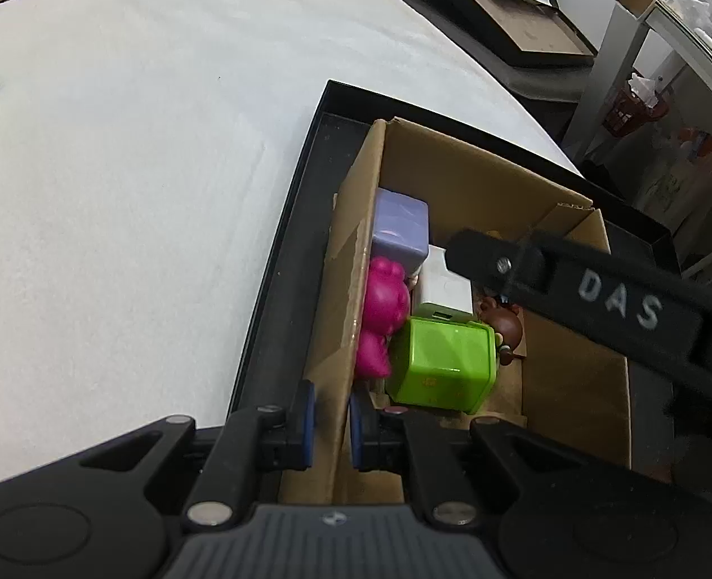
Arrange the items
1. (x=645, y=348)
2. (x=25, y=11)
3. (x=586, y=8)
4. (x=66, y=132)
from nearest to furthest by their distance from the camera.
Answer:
(x=645, y=348)
(x=66, y=132)
(x=25, y=11)
(x=586, y=8)

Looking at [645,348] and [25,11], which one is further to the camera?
[25,11]

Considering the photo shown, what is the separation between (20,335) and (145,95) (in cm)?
21.3

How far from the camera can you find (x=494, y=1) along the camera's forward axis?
1.965 feet

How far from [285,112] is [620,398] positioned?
1.004 feet

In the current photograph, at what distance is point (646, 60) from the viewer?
0.57 m

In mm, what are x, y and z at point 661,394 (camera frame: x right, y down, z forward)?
(287, 97, 306)

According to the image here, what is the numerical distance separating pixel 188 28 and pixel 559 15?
31.09 inches

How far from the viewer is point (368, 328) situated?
0.20m

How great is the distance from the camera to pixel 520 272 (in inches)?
3.63

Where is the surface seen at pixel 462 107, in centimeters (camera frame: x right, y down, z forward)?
(11.0, -18.4, 39.0)

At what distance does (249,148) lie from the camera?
28.6 cm

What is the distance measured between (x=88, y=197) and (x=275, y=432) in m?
0.23

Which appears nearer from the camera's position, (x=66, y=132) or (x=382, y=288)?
(x=382, y=288)

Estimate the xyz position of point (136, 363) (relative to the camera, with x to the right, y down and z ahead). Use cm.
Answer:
(-11.5, 3.9, 19.7)

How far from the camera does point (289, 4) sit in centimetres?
40.7

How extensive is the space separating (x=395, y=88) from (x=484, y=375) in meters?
0.29

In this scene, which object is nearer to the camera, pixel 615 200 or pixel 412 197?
pixel 412 197

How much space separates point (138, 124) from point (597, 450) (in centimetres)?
36.5

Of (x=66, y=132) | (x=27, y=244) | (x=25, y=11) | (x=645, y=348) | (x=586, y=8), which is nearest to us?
(x=645, y=348)

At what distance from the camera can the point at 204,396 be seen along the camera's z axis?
0.661 feet

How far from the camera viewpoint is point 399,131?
0.20 meters

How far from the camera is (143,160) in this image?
0.26 meters
